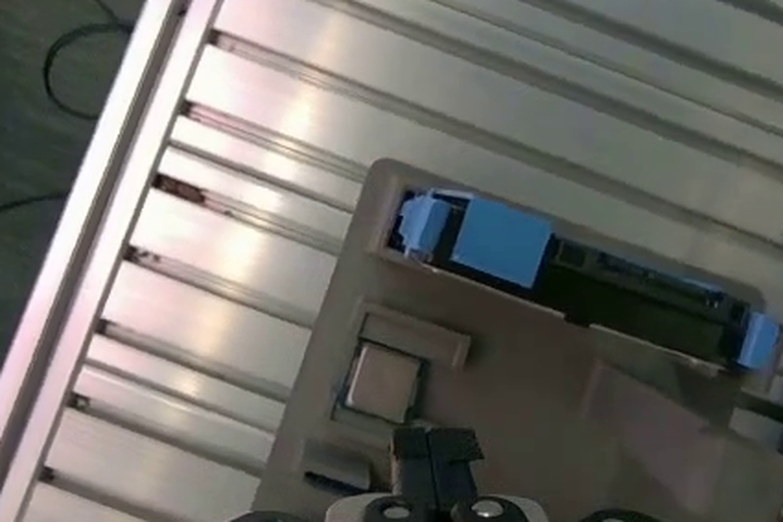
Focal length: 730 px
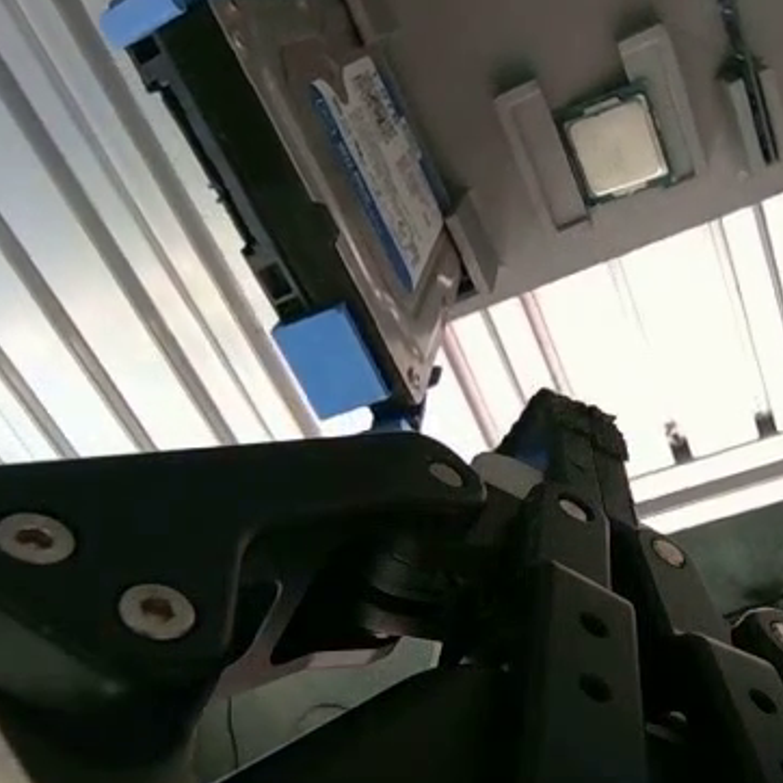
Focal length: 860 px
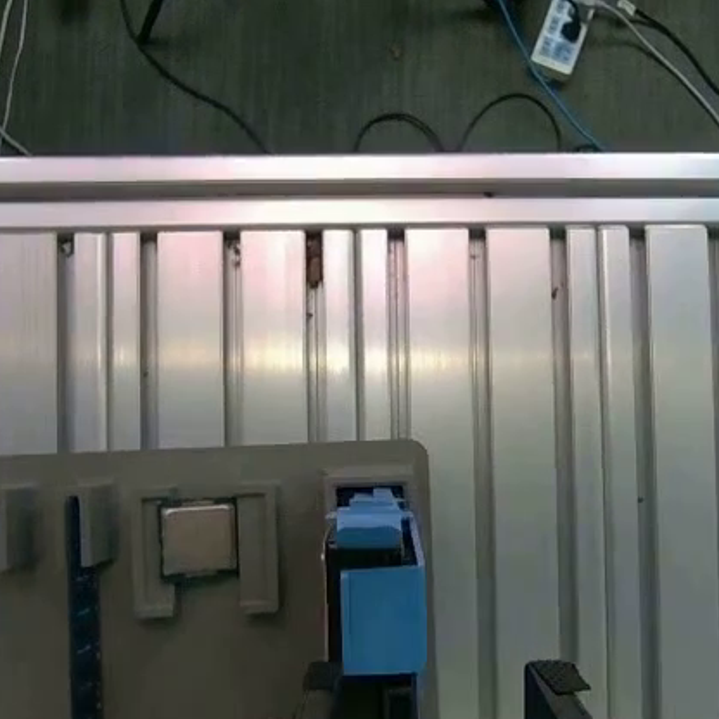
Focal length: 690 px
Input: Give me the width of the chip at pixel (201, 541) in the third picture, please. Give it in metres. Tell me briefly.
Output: About 0.033 meters across.
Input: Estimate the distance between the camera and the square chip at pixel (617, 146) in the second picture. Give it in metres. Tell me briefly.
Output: The depth is 0.316 meters.
